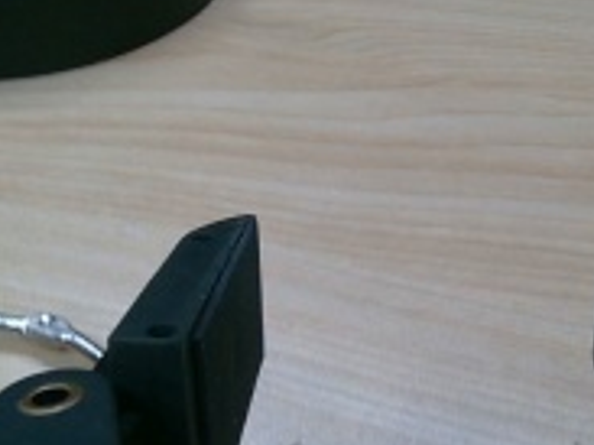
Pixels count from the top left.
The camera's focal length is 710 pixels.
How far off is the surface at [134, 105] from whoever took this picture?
23.1 cm

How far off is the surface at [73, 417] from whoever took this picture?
6.6 cm

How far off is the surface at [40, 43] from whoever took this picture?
23.8 cm

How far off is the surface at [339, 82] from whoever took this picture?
23.4 cm

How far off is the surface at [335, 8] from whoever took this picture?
26.9 cm

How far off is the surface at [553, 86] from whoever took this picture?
22.5 cm

